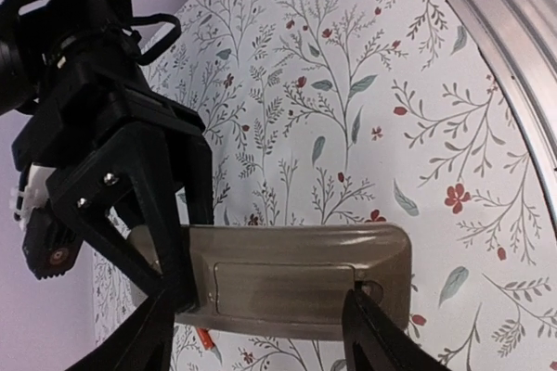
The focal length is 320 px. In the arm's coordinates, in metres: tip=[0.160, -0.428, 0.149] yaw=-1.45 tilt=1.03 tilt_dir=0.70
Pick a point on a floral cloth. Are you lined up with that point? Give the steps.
Floral cloth: pixel (347, 98)
Spot straight below the gripper: (299, 302)
Error right in the image ≈ -0.027 m, ignoring height (the point only appears right of the landing spot because of the viewpoint)
Error up in the image ≈ 0.148 m
Image right, in the arm's axes = (cos(yaw), sin(yaw)) = (cos(-1.45), sin(-1.45)) = (0.121, -0.993)
Image up, in the arm's axes = (-sin(yaw), cos(yaw)) = (0.993, 0.121)
Move = error right · image right + error up · image up = -0.027 · (0.121, -0.993) + 0.148 · (0.993, 0.121) = (0.144, 0.045) m
Goal = tip + move = (0.160, -0.428) + (0.144, 0.045) = (0.304, -0.383) m
Distance to move = √(0.144² + 0.045²) = 0.151 m
Lined up (within 0.02 m)? 0.151 ≥ 0.02, so no
